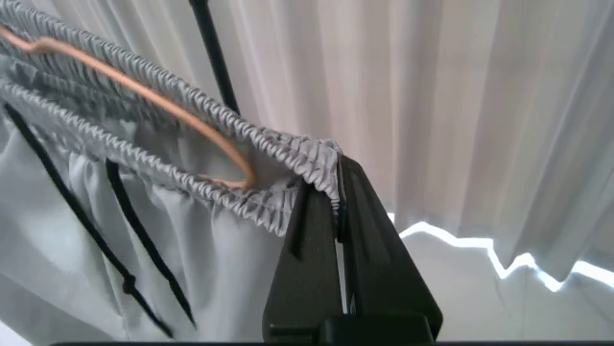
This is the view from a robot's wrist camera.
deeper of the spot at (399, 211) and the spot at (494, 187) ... The spot at (399, 211)
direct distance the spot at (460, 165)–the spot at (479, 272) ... 413 mm
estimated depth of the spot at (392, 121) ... 1039 mm
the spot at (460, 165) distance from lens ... 1015 mm
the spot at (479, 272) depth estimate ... 1114 mm
